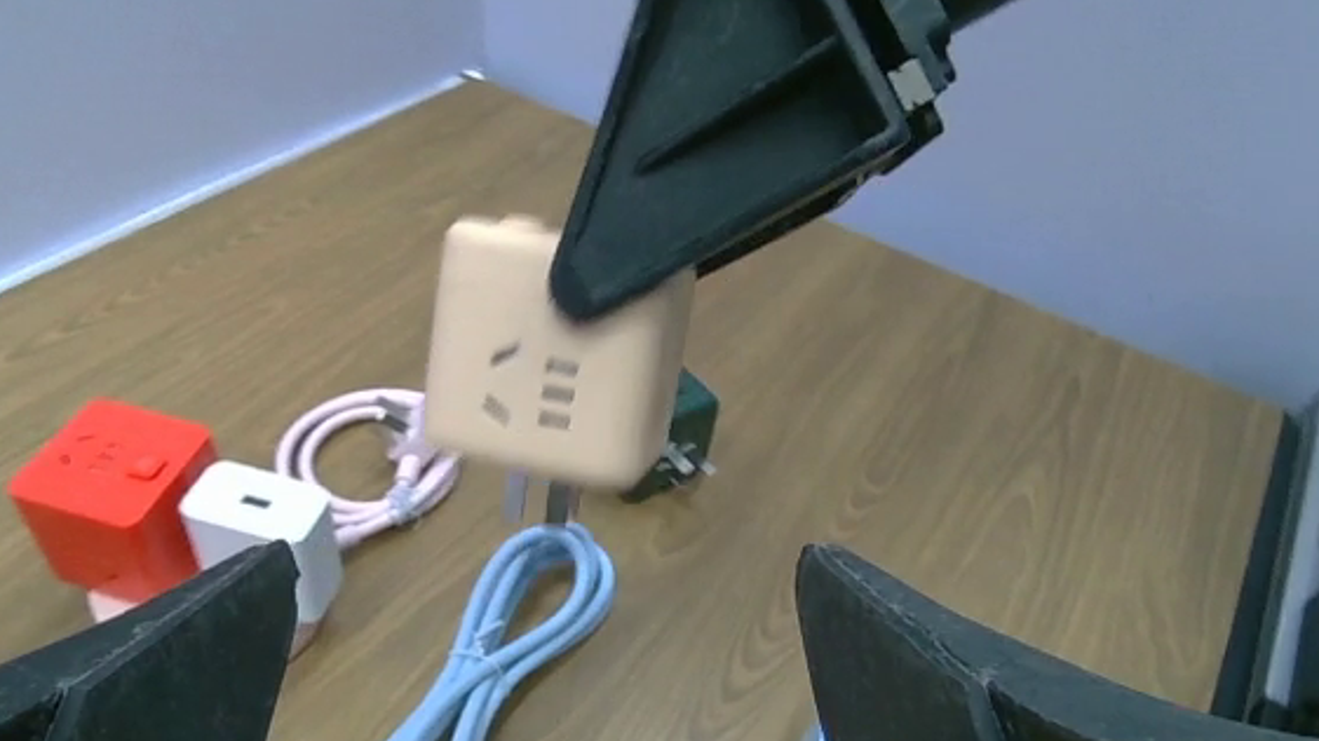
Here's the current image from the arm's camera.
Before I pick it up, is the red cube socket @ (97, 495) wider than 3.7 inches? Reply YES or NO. NO
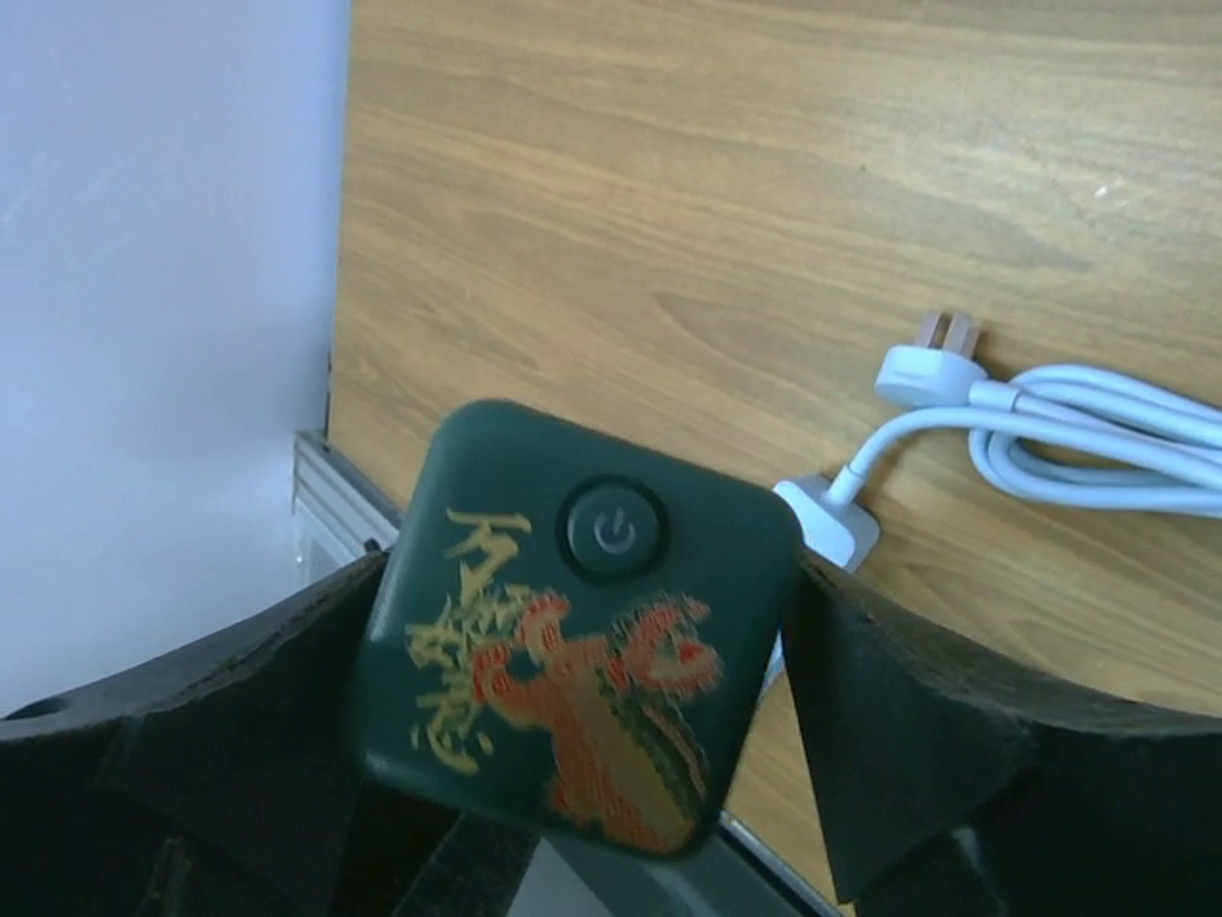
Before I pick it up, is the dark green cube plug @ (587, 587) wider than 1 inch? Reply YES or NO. YES
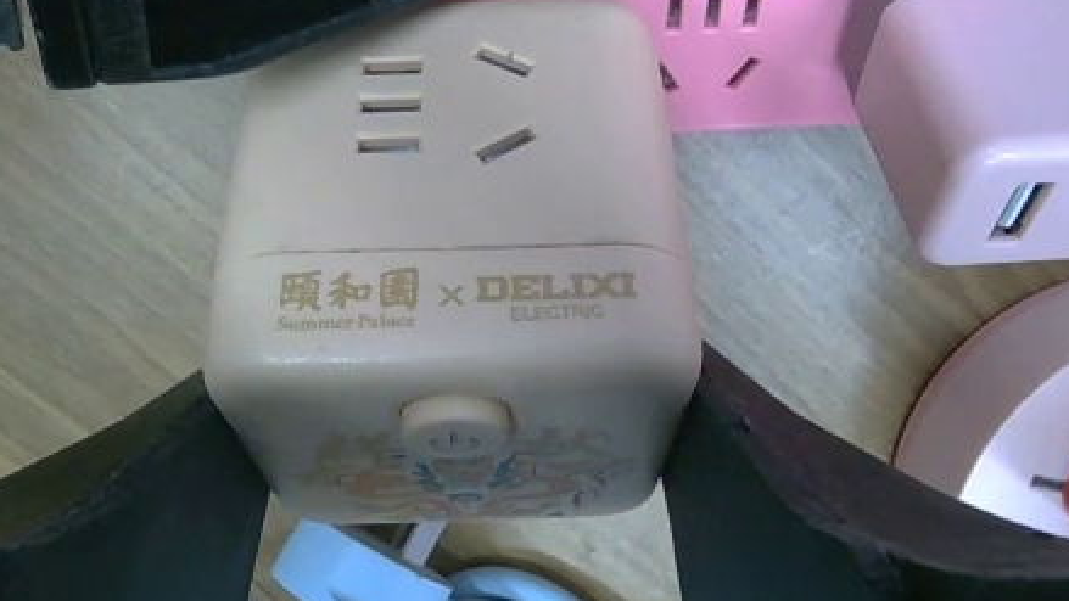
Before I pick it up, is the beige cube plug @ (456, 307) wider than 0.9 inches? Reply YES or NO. YES
